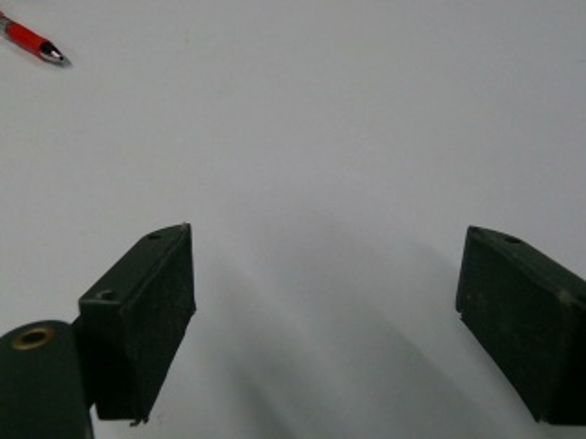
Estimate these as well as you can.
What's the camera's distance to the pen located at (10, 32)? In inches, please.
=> 9.3 inches
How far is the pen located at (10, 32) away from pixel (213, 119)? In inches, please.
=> 6.3 inches
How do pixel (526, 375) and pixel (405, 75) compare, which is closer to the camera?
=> pixel (526, 375)
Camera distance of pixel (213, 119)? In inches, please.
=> 7.3 inches
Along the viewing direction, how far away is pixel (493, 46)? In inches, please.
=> 8.1 inches
